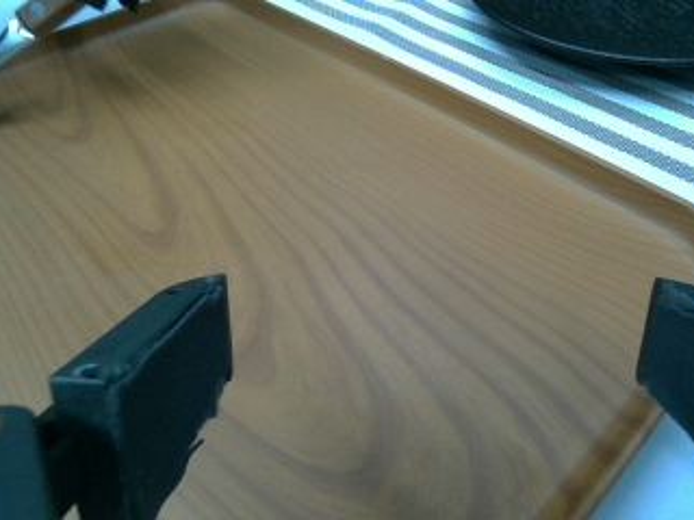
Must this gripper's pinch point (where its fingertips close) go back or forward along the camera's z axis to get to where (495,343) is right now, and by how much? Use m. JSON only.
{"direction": "forward", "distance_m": 0.033}

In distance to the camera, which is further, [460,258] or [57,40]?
[57,40]

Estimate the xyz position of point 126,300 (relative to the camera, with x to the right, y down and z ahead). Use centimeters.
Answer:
(-7.9, 1.4, 17.6)

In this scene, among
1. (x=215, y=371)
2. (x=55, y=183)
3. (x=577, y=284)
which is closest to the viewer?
(x=215, y=371)

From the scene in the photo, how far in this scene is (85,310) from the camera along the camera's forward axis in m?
0.176

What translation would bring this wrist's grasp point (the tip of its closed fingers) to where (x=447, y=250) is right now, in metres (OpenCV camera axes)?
(0.019, -0.012, 0.060)

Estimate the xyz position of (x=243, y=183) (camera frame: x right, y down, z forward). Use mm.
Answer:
(-44, -34, 211)

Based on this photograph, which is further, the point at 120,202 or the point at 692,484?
the point at 120,202

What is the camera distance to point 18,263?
196 mm

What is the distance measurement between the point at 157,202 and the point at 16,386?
0.086 meters

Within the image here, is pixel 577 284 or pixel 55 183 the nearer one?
pixel 577 284

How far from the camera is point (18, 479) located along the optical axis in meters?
0.050

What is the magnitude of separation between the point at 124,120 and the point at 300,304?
16.1 centimetres

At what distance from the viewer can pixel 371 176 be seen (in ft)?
0.665

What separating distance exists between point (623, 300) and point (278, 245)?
0.406 ft

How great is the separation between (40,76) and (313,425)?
28.5 cm

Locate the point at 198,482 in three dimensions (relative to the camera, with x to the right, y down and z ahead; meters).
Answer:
(-0.040, 0.061, 0.131)

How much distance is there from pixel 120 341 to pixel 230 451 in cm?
7.9

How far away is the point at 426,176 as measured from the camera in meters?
0.198

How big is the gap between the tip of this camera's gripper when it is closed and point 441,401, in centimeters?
4.1

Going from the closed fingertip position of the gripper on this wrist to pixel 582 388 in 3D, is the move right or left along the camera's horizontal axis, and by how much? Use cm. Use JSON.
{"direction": "right", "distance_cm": 5.0}

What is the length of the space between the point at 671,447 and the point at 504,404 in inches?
1.79

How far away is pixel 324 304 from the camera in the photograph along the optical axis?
0.534ft

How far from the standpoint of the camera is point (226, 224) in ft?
0.640

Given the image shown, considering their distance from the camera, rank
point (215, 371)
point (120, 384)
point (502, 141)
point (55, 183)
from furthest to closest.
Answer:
1. point (55, 183)
2. point (502, 141)
3. point (215, 371)
4. point (120, 384)

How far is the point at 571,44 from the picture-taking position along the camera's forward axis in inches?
9.50

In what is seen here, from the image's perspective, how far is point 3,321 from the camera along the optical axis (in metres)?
0.178
